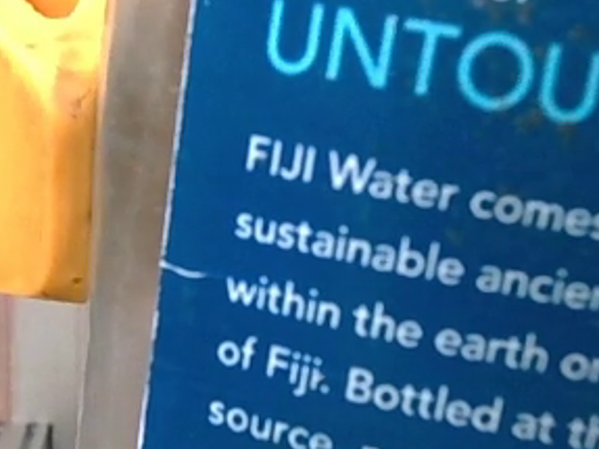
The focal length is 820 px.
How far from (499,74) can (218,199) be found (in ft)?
0.05

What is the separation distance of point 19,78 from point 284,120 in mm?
25

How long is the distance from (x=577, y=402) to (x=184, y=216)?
2.3 cm

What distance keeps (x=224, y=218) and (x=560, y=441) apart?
0.070ft

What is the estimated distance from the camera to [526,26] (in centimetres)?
3.9

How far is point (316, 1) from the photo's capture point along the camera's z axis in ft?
0.14

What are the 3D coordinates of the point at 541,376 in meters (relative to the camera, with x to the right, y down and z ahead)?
(0.013, 0.008, 0.042)

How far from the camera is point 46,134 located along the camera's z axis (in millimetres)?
57

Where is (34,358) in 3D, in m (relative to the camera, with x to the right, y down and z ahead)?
(-0.249, 0.126, 0.783)

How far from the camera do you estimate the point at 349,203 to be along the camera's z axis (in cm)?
4.2

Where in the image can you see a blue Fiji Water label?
(510, 349)

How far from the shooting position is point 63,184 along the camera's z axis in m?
0.06

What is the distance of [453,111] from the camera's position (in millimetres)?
41

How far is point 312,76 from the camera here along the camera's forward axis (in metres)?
0.04

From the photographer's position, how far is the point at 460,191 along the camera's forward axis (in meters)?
0.04
